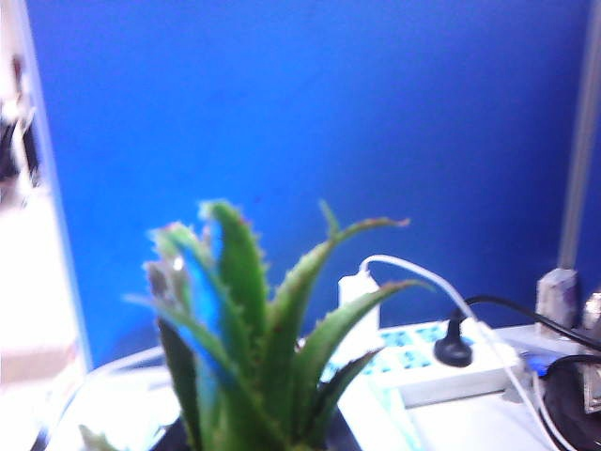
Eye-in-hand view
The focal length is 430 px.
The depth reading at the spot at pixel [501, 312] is 0.57 m.
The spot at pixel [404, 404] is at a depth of 0.43 m.
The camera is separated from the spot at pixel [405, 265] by 0.53 m.
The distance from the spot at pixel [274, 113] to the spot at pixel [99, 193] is 0.20 m.
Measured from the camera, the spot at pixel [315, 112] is 0.47 m away.
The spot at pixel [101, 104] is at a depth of 0.43 m.
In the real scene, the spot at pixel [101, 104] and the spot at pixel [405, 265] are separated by 0.38 m, point to point.
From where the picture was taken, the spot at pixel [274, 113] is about 0.46 m away.
